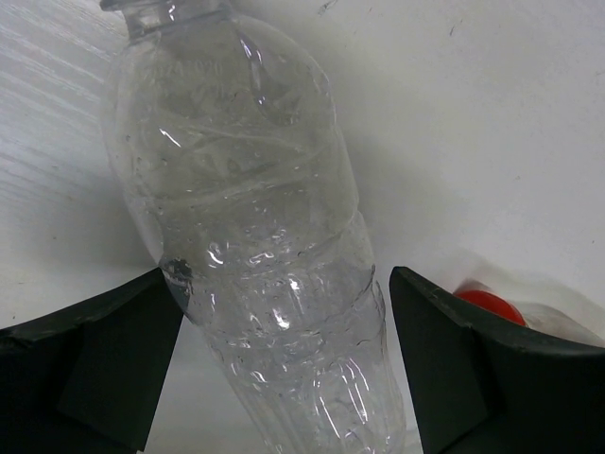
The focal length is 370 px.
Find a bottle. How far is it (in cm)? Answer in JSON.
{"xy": [225, 144], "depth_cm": 11.4}
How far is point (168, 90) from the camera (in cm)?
11.2
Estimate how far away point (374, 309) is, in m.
0.178
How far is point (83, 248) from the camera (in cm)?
13.9
